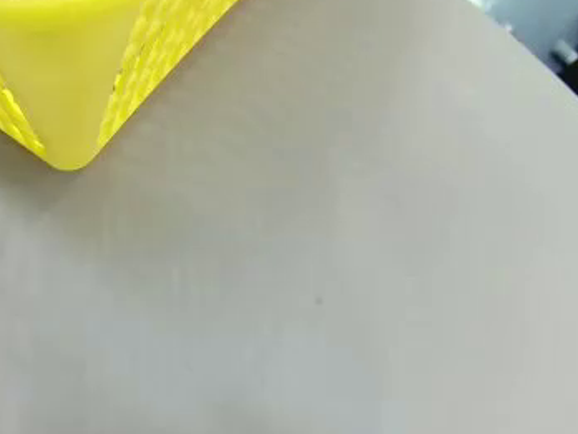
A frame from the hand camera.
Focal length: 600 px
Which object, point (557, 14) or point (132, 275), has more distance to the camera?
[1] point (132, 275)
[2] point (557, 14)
2
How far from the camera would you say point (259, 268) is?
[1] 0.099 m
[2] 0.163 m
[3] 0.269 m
3
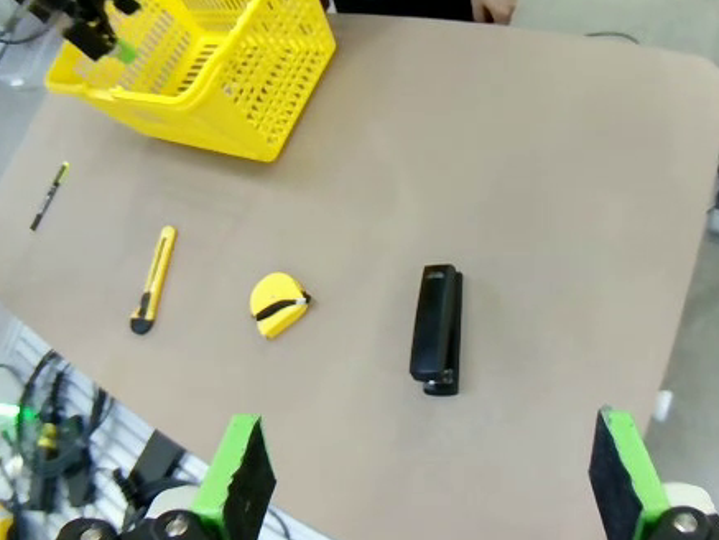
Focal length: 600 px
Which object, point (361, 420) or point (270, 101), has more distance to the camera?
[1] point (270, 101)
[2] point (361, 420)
1
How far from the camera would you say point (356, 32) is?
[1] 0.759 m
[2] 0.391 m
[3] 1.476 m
1
